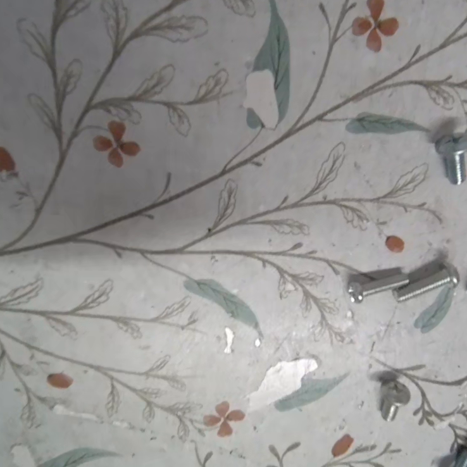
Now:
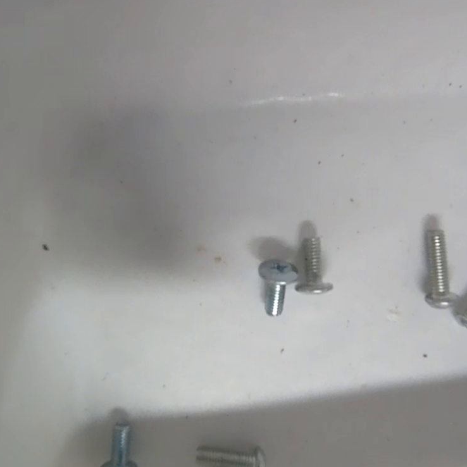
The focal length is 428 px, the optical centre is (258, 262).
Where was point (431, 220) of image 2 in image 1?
out of view
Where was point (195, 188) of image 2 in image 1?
out of view
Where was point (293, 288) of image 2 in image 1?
out of view
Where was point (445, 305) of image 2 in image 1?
out of view
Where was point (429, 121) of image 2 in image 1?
out of view
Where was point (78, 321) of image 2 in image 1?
out of view
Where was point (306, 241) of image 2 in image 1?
out of view
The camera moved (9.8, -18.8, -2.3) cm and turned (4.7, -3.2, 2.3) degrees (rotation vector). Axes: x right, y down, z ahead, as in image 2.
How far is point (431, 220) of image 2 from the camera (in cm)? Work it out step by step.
Same point in image 1: out of view, so can't triangulate
Depth by eye ≈ 12.7 cm
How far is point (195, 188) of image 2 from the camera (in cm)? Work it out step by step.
Same point in image 1: out of view, so can't triangulate
Depth by eye ≈ 11.6 cm
